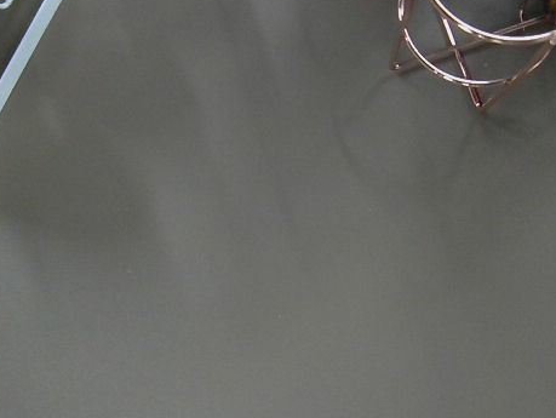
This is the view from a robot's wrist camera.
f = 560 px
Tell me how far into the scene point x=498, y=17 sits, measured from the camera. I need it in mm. about 345mm
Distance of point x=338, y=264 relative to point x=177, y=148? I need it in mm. about 123mm
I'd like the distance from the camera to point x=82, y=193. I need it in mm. about 356mm
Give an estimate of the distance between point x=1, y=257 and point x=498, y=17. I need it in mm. about 342mm
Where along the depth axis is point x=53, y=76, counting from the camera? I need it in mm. about 365mm
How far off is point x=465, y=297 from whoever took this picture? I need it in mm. about 332mm
